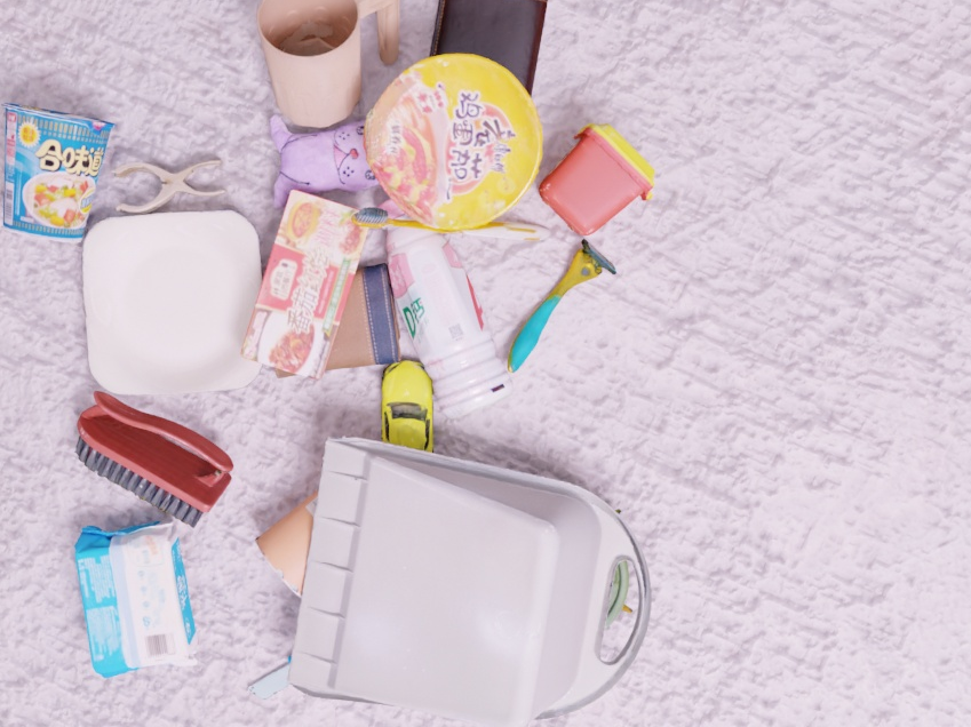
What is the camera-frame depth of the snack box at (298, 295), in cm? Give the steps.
Opposite edges: (333, 201), (277, 370)
Physical size across the line of sight ~ 15.5 cm
Apparent size = sqrt((333 - 277)**2 + (370 - 201)**2) = 178 px
Focal length ~ 1050 px
Distance = focal length * physical size / apparent size = 1050 * 15.5 / 178 = 91.4 cm
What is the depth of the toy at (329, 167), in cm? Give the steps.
Opposite edges: (274, 183), (377, 183)
Physical size across the line of sight ~ 9.1 cm
Apparent size = 377 - 274 = 103 px
Distance = focal length * physical size / apparent size = 1050 * 9.1 / 103 = 92.8 cm
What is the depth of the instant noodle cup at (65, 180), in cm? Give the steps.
Opposite edges: (57, 112), (57, 239)
Physical size across the line of sight ~ 11.3 cm
Apparent size = 239 - 112 = 127 px
Distance = focal length * physical size / apparent size = 1050 * 11.3 / 127 = 93.4 cm
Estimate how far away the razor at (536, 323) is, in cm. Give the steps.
Opposite edges: (508, 367), (611, 263)
Physical size across the line of sight ~ 12.9 cm
Apparent size = sqrt((611 - 508)**2 + (367 - 263)**2) = 146 px
Distance = focal length * physical size / apparent size = 1050 * 12.9 / 146 = 92.8 cm
